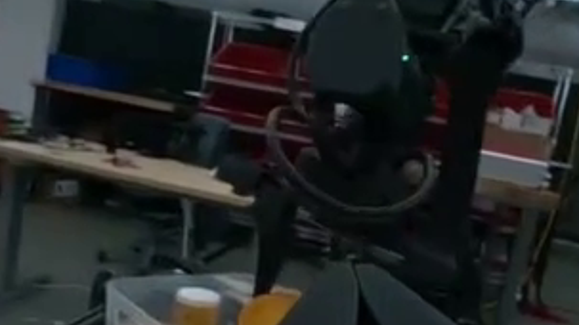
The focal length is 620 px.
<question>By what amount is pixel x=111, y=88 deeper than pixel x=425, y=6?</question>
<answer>4.56 metres.</answer>
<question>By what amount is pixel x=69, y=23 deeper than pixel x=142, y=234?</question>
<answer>0.88 metres.</answer>
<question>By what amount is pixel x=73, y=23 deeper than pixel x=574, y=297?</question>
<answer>1.27 metres.</answer>
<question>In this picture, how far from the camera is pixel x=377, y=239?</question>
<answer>0.42 metres.</answer>
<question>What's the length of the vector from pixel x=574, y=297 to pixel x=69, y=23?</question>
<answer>4.55 metres.</answer>
